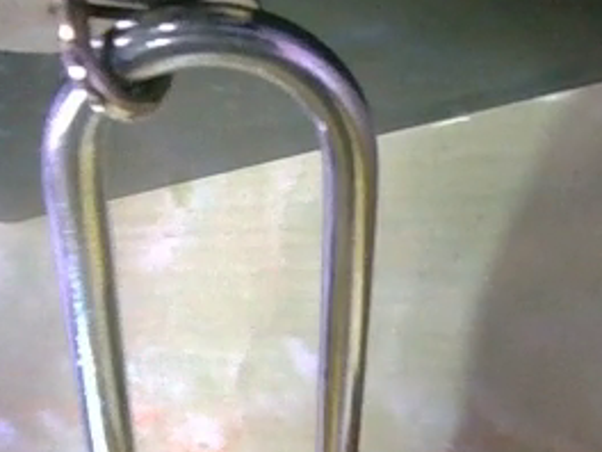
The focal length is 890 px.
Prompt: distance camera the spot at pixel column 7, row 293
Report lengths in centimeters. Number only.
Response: 17.8

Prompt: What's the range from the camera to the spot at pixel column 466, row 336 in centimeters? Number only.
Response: 10.7

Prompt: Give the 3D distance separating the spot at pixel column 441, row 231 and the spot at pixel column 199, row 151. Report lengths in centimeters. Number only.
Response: 3.5

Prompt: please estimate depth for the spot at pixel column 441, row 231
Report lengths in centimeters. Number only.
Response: 11.0

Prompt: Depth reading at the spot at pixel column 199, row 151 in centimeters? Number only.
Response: 12.2

